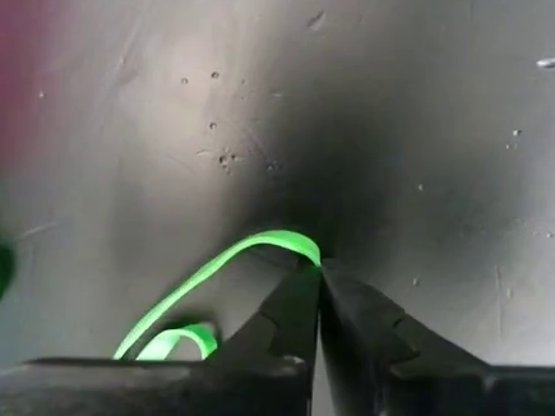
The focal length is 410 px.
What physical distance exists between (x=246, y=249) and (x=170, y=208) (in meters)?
0.023

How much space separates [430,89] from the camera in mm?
99

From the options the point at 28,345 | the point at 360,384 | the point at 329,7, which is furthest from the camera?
the point at 28,345

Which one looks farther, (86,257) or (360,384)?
(86,257)

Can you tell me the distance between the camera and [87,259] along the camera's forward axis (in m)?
0.112

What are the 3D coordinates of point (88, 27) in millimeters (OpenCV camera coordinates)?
(-45, -43, 97)

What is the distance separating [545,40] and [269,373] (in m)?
0.102

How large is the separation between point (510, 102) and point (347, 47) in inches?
1.63

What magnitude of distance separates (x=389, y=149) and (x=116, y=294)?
0.272 ft

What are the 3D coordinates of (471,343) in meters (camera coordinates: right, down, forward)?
(0.054, 0.038, 0.116)

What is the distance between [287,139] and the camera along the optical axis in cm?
10.3

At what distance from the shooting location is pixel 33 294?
0.375ft

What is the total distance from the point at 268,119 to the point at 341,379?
0.061 m

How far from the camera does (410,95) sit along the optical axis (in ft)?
0.327

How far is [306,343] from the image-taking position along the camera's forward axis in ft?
0.217

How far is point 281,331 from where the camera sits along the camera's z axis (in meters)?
0.066

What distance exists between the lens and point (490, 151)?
103mm

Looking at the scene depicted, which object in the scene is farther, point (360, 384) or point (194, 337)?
point (194, 337)

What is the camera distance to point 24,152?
10.4cm

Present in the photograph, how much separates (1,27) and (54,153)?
32 mm

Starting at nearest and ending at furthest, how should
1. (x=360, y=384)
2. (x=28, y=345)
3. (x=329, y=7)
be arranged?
(x=360, y=384), (x=329, y=7), (x=28, y=345)

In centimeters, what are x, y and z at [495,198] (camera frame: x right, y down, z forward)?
(5.5, -0.2, 10.6)
